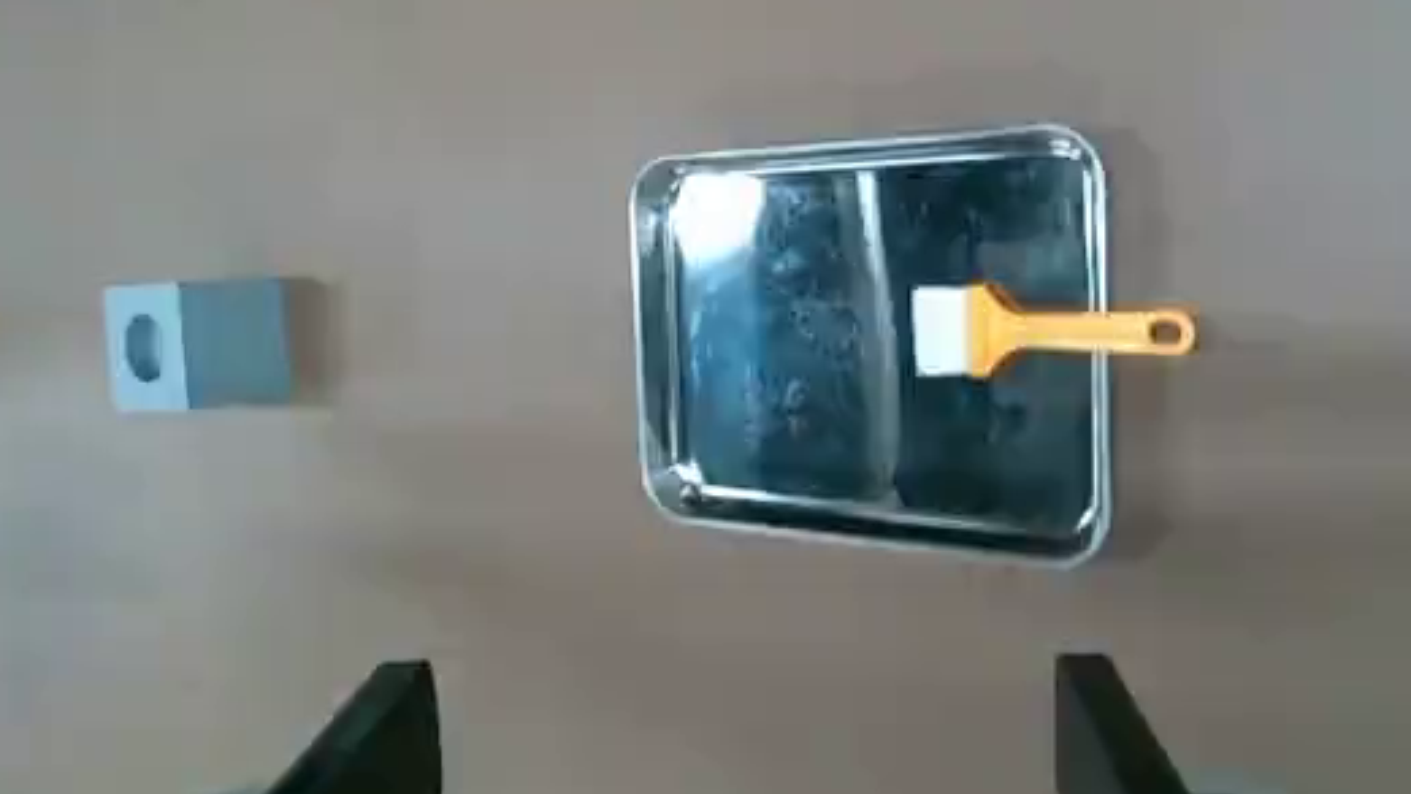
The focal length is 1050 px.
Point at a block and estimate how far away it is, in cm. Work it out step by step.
Location: (193, 345)
Edges: (193, 282), (203, 407)
Span in pixels = √((203 − 193)² + (407 − 282)²) = 125 px
Real span ≈ 8.6 cm
Depth = focal length × real span ÷ span in pixels = 1050 × 8.6 ÷ 125 = 72.2 cm
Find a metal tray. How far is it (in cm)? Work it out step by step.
Location: (789, 413)
Edges: (866, 143), (874, 541)
Span in pixels = √((874 − 866)² + (541 − 143)²) = 398 px
Real span ≈ 20.4 cm
Depth = focal length × real span ÷ span in pixels = 1050 × 20.4 ÷ 398 = 53.8 cm
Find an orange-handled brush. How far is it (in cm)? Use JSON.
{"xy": [968, 329], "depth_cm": 51.1}
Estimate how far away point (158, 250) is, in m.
0.859
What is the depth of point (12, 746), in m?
1.036
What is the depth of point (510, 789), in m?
0.696
